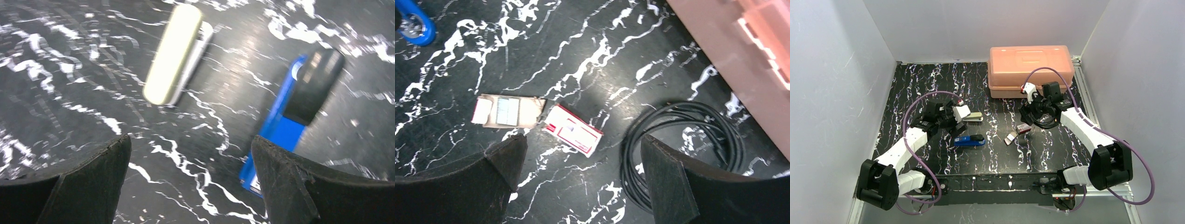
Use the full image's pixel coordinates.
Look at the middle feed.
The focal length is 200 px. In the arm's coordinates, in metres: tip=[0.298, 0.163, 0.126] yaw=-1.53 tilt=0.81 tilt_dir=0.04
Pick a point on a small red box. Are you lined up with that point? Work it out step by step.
Small red box: pixel (574, 129)
Where the gripper would land if it went straight down: (585, 123)
Gap right in the image ~ -0.013 m
Gap up in the image ~ -0.006 m
Image right, in the arm's axes = (cos(yaw), sin(yaw)) = (cos(-1.53), sin(-1.53)) = (0.041, -0.999)
Image up, in the arm's axes = (-sin(yaw), cos(yaw)) = (0.999, 0.041)
Move = gap right * image right + gap up * image up = -0.013 * (0.041, -0.999) + (-0.006) * (0.999, 0.041) = (-0.007, 0.013) m
Target = tip + move = (0.298, 0.163) + (-0.007, 0.013) = (0.291, 0.176) m
Distance to move = sqrt((-0.007)**2 + 0.013**2) = 0.015 m
Lined up (within 0.02 m)? 0.015 < 0.02, so yes
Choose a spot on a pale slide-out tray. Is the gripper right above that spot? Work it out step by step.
Pale slide-out tray: pixel (507, 111)
Where the gripper would land if it went straight down: (585, 123)
Gap right in the image ~ -0.099 m
Gap up in the image ~ 0.016 m
Image right, in the arm's axes = (cos(yaw), sin(yaw)) = (cos(-1.53), sin(-1.53)) = (0.041, -0.999)
Image up, in the arm's axes = (-sin(yaw), cos(yaw)) = (0.999, 0.041)
Move = gap right * image right + gap up * image up = -0.099 * (0.041, -0.999) + 0.016 * (0.999, 0.041) = (0.012, 0.100) m
Target = tip + move = (0.298, 0.163) + (0.012, 0.100) = (0.310, 0.263) m
Distance to move = sqrt(0.012**2 + 0.100**2) = 0.101 m
Lined up (within 0.02 m)? 0.101 >= 0.02, so no
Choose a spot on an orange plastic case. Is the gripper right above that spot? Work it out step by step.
Orange plastic case: pixel (739, 56)
Where the gripper would land if it went straight down: (585, 123)
Gap right in the image ~ 0.149 m
Gap up in the image ~ 0.069 m
Image right, in the arm's axes = (cos(yaw), sin(yaw)) = (cos(-1.53), sin(-1.53)) = (0.041, -0.999)
Image up, in the arm's axes = (-sin(yaw), cos(yaw)) = (0.999, 0.041)
Move = gap right * image right + gap up * image up = 0.149 * (0.041, -0.999) + 0.069 * (0.999, 0.041) = (0.075, -0.146) m
Target = tip + move = (0.298, 0.163) + (0.075, -0.146) = (0.373, 0.017) m
Distance to move = sqrt(0.075**2 + (-0.146)**2) = 0.164 m
Lined up (within 0.02 m)? 0.164 >= 0.02, so no
